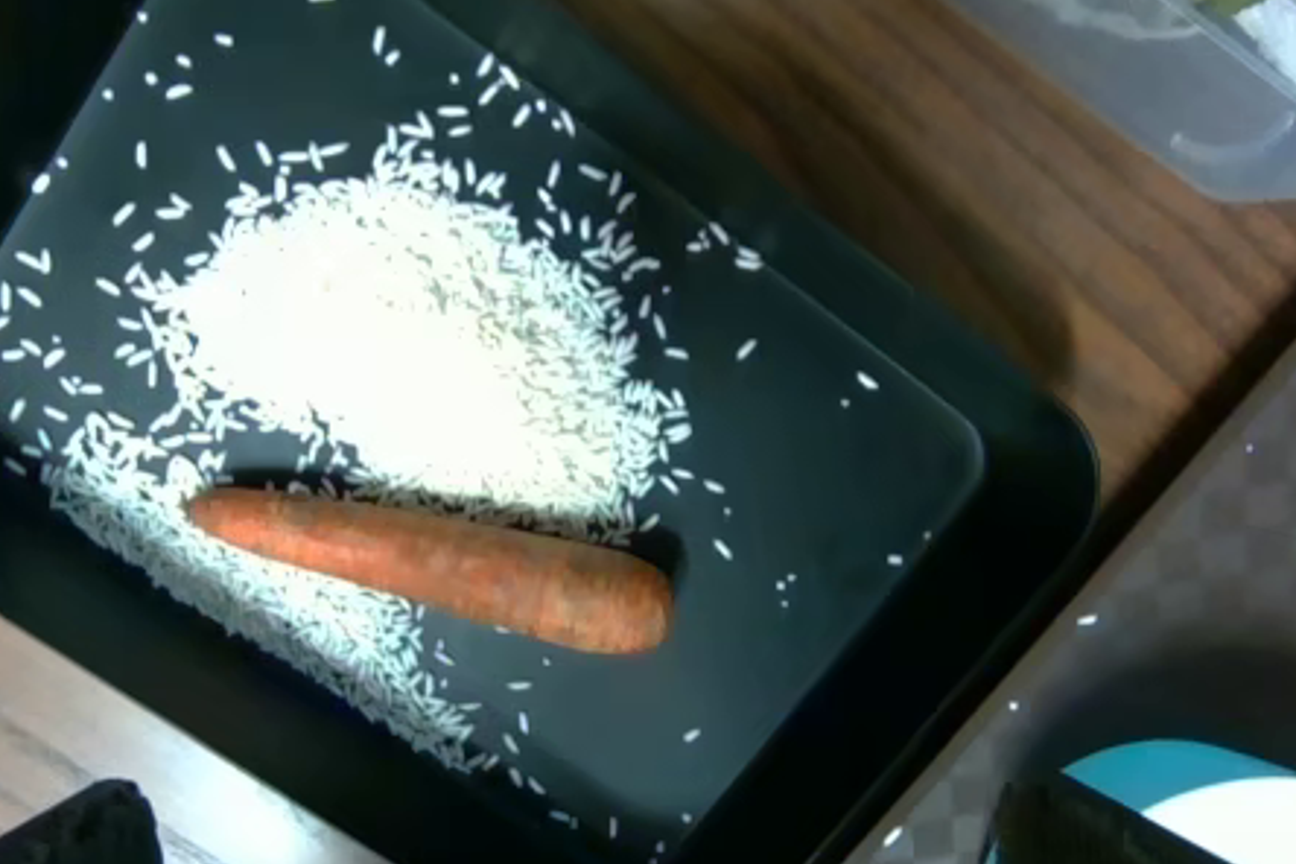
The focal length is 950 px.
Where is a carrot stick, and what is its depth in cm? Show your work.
Pixel: (573, 594)
Opposite edges: (193, 499), (665, 617)
Apparent size = sqrt((665 - 193)**2 + (617 - 499)**2) = 487 px
Actual size ~ 12.7 cm
Depth = focal length * actual size / apparent size = 950 * 12.7 / 487 = 24.8 cm
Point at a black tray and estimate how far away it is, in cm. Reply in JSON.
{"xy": [891, 640], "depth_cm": 25.9}
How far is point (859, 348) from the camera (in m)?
0.251
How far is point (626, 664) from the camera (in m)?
0.267
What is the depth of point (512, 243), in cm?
24.5
